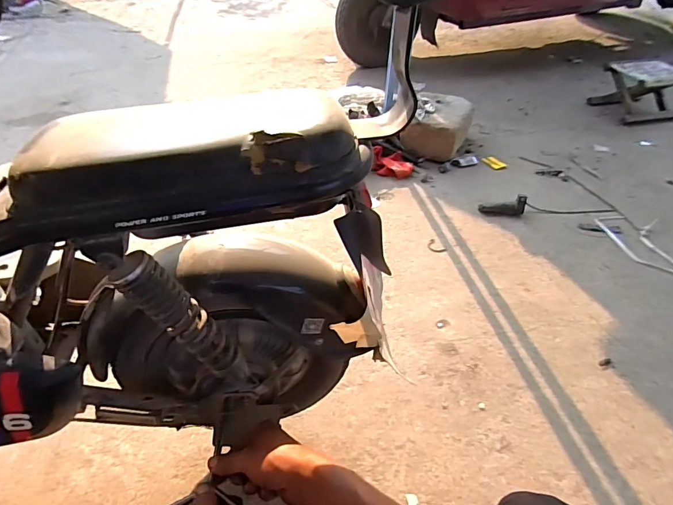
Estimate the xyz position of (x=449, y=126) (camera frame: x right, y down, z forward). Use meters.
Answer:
(0.356, -0.398, 1.313)

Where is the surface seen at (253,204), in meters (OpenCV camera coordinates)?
(-0.078, -0.045, 0.381)

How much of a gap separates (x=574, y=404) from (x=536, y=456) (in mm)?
140

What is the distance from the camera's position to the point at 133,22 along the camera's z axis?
239.3 centimetres

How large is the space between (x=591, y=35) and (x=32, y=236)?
2.43 m

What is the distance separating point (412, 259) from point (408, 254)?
1.9cm

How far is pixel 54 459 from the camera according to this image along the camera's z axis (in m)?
0.72

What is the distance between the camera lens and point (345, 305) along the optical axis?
22.16 inches

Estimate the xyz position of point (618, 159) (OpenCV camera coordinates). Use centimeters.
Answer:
(88.4, -29.3, 131.9)

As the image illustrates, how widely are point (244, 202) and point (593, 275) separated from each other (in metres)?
0.98

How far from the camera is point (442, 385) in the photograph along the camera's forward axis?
84.4 centimetres

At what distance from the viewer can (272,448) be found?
1.492ft

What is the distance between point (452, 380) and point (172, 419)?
0.54 m

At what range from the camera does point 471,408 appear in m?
0.80

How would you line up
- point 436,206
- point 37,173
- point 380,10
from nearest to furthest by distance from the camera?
1. point 37,173
2. point 436,206
3. point 380,10

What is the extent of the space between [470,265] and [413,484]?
1.834ft

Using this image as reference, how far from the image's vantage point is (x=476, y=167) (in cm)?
136.4

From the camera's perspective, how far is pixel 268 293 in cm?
51.6

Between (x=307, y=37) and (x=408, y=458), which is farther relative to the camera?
(x=307, y=37)

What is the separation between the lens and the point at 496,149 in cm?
145.2

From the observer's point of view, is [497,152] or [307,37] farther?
[307,37]

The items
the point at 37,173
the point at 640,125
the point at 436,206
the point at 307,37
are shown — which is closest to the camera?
the point at 37,173
